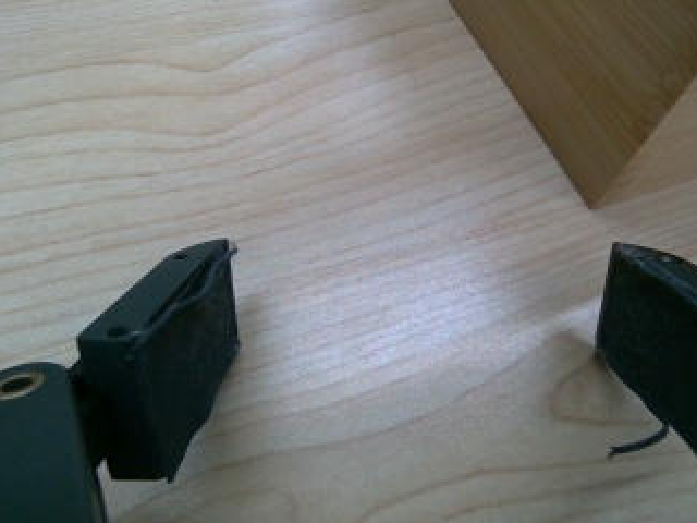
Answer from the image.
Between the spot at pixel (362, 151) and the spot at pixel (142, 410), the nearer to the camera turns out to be the spot at pixel (142, 410).
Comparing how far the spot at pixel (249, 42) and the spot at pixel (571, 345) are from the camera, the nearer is the spot at pixel (571, 345).
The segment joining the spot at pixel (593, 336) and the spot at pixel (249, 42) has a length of 5 inches.
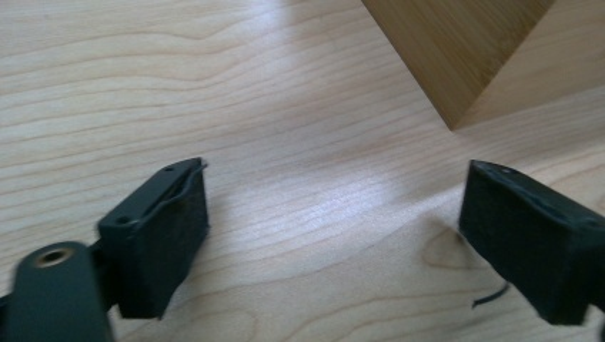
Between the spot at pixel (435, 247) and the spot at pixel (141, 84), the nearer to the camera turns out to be the spot at pixel (435, 247).
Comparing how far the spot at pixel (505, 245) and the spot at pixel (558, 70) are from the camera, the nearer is the spot at pixel (505, 245).
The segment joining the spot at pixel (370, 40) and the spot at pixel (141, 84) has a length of 4 inches.
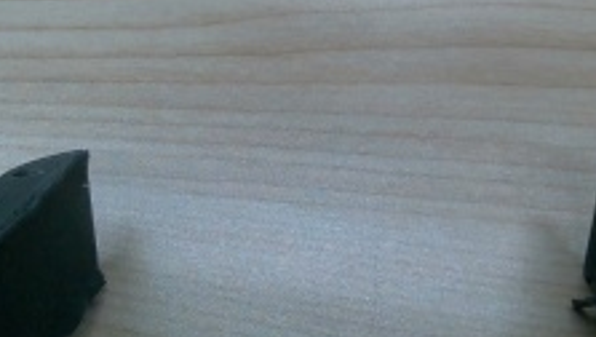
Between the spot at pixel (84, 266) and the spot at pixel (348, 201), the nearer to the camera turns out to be the spot at pixel (84, 266).
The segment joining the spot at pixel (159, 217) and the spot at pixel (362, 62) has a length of 2 inches.
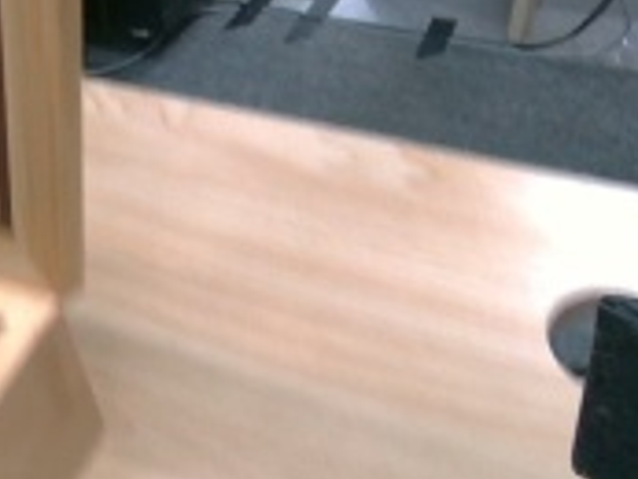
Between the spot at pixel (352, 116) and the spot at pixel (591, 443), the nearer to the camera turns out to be the spot at pixel (591, 443).
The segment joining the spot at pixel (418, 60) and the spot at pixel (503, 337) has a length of 55 inches.
